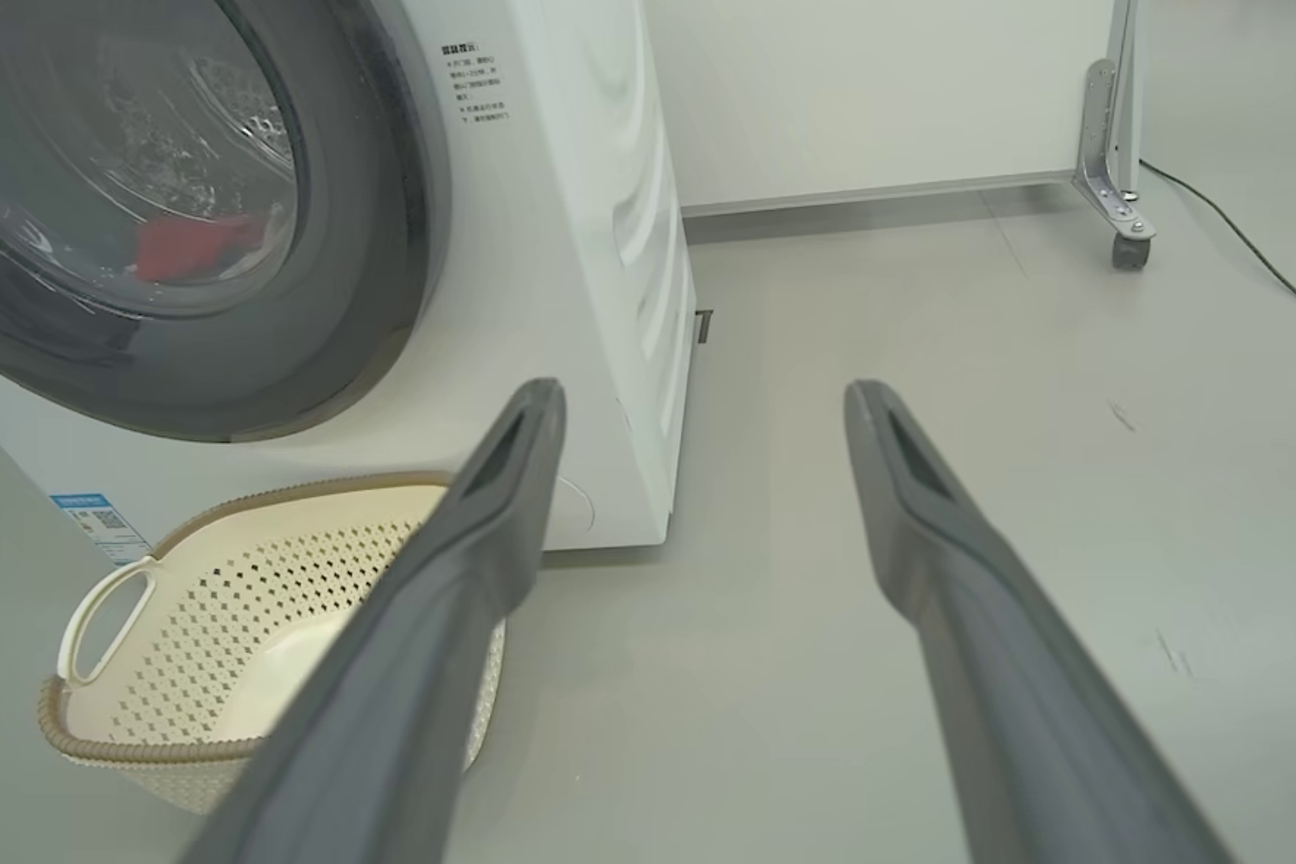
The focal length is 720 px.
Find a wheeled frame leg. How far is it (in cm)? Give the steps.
Location: (1104, 77)
Endpoints: (1086, 84), (1129, 268)
Size in pixels = √((1129 - 1086)² + (268 - 84)²) = 189 px
True size ≈ 26.2 cm
Distance = focal length × true size / size in pixels = 720 × 26.2 / 189 = 99.8 cm
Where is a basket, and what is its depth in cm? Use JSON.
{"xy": [261, 575], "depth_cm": 63.4}
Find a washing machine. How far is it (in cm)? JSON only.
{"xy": [320, 245], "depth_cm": 47.2}
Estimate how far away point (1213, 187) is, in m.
1.081
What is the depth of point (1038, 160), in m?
1.026
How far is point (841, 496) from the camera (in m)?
0.700
